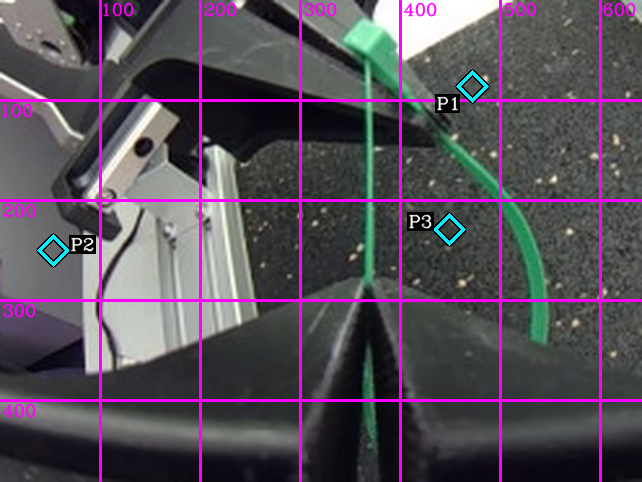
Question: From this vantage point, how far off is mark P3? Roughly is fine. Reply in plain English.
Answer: Measured from the camera, mark P3 is 40 cm away.

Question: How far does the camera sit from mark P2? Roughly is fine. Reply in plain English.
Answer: The depth of mark P2 is 167 cm.

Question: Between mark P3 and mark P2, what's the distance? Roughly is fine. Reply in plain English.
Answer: Mark P3 and mark P2 are 156 cm apart.

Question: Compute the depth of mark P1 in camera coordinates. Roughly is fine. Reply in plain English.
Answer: The camera sees mark P1 at a depth of 43 cm.

